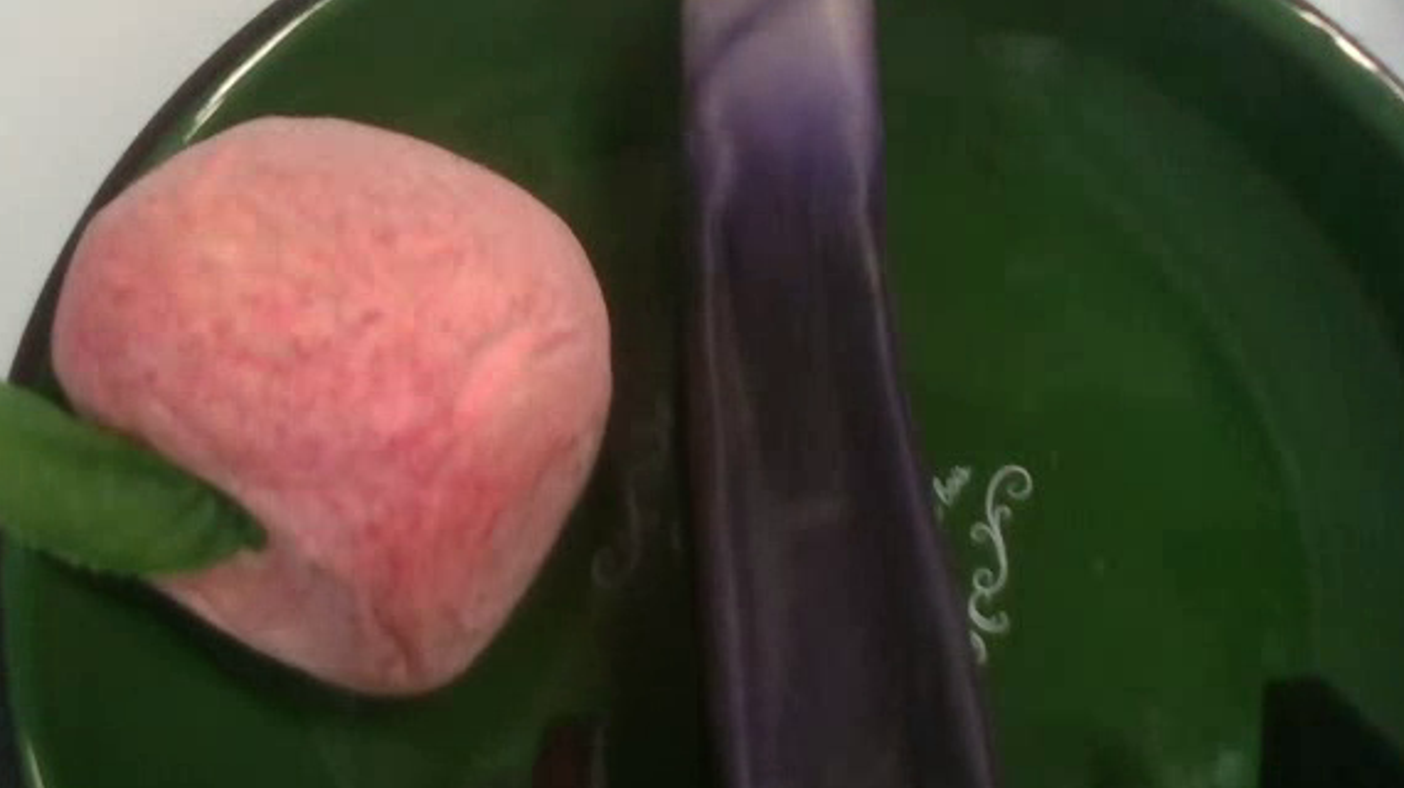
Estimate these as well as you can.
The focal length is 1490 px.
**Question:** In a selfie-style mirrored version of this photo, is the peach on the left side?
**Answer:** No

**Question:** After rotating the image 180 degrees, does the peach appear to the left of the eggplant?
**Answer:** No

